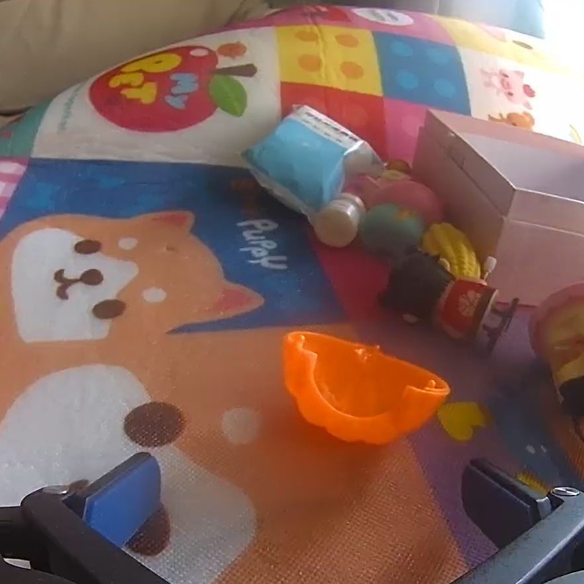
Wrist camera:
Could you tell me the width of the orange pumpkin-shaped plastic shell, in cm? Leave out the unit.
3.7

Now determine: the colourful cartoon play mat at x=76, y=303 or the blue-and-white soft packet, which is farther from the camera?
blue-and-white soft packet

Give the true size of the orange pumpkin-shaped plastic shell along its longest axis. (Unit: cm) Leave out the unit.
5.7

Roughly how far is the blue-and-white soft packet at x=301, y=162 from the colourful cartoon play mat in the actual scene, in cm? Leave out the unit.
17.4

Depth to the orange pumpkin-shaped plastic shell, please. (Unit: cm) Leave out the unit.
17.8

